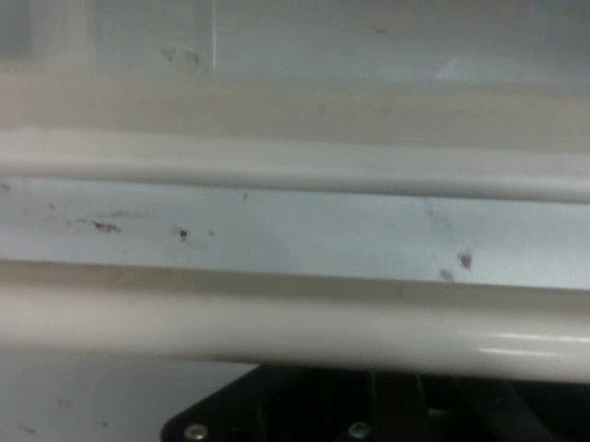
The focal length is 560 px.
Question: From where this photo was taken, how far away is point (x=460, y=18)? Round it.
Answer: The distance from the camera to point (x=460, y=18) is 0.29 m.

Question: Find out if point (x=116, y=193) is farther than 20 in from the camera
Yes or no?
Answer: No.

